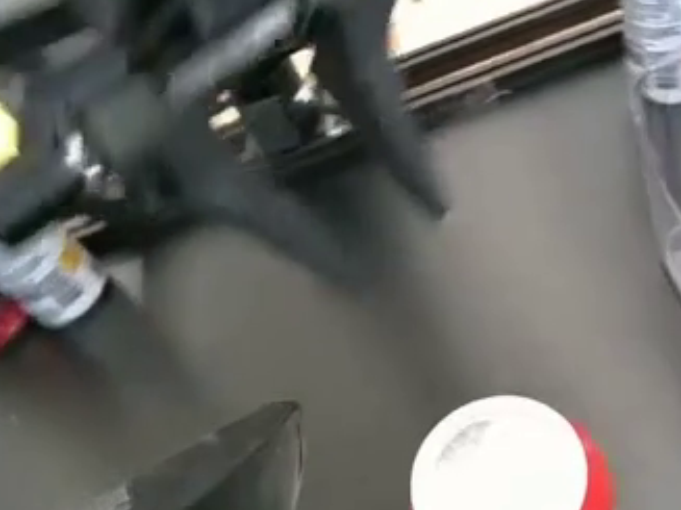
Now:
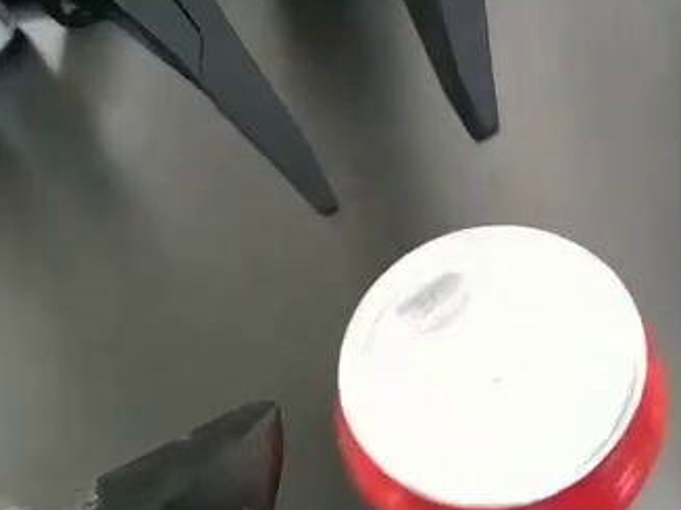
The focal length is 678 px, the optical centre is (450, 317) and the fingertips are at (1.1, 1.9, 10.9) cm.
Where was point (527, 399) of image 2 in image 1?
[526, 494]
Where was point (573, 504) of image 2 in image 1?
out of view
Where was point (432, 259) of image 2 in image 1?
[461, 417]
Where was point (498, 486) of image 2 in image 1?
out of view
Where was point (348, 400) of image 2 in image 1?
out of view
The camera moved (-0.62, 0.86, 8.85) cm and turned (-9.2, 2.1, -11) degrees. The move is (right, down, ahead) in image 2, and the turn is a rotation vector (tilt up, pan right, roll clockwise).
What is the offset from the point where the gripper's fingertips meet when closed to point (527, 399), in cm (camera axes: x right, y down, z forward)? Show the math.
Same point in image 1: (526, 494)
Lens distortion: small
With the camera's turn undone = (526, 494) rotated by (9.2, -2.1, 11) degrees = (475, 390)
Disparity in x = 475 − 527 = -52 px
Pixels from centre = 475 − 450 = 25 px
Depth = (focal length × move right − pixels from centre × move ahead) / disparity = (678 × (-0.62) − 25 × 8.85) / (-52) = (-420.36 − 221.25) / (-52) = -641.61 / (-52) = 12.3 cm
Right of the camera = (x − centre x) × depth / focal length = (527 − 450) × 12.3 / 678 = 1.4 cm
Down from the camera = (y − centre y) × depth / focal length = (399 − 317) × 12.3 / 678 = 1.5 cm
From the fingertips = (right, down, depth) − fingertips = (1.4, 1.5, 12.3) − (1.1, 1.9, 10.9) = (0.3, -0.4, 1.4) cm
Between the fingers? maybe
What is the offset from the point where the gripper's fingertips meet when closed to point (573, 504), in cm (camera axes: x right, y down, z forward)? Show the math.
Same point in image 1: out of view, so can't triangulate
Depth by eye ≈ 11.6 cm
Right of the camera = (x − centre x) × depth / focal length = (573 − 450) × 11.6 / 678 = 2.1 cm
Down from the camera = (y − centre y) × depth / focal length = (504 − 317) × 11.6 / 678 = 3.2 cm
From the fingertips = (right, down, depth) − fingertips = (2.1, 3.2, 11.6) − (1.1, 1.9, 10.9) = (1.0, 1.3, 0.7) cm
Between the fingers? maybe
